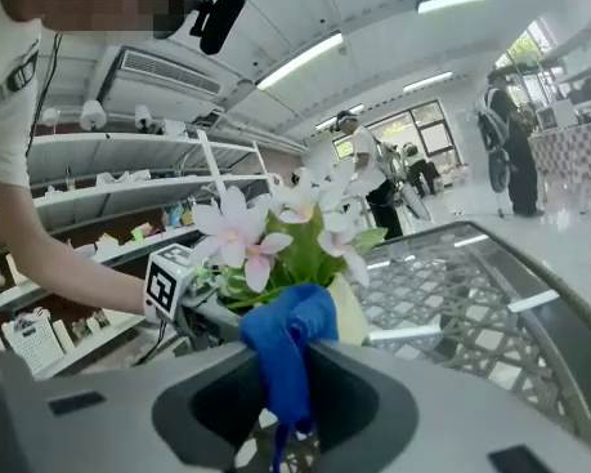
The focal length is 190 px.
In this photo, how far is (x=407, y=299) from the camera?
24.8 cm

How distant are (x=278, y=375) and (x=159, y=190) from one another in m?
1.794

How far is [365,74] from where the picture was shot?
310.6cm

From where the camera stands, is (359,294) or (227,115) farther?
(227,115)

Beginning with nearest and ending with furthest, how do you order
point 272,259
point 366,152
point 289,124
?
point 272,259
point 366,152
point 289,124

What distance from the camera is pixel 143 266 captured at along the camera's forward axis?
1.574 meters

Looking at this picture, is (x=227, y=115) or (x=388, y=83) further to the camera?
(x=388, y=83)

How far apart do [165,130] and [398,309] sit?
7.174ft

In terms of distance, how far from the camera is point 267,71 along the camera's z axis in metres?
2.313

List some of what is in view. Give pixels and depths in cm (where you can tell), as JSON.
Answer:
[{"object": "blue cloth", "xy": [286, 348], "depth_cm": 8.0}, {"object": "pot", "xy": [352, 309]}]

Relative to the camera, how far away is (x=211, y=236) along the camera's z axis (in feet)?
0.501

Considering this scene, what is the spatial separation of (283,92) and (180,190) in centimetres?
273.4

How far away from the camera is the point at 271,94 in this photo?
2.942 metres

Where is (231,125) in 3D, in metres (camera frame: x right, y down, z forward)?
(-1.068, -1.875, 2.923)

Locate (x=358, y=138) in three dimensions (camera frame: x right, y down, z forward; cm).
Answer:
(55.2, -85.3, 156.0)

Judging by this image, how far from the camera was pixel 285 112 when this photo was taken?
3820 millimetres

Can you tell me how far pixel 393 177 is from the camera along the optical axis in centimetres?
154.5

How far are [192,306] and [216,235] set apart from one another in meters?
0.120
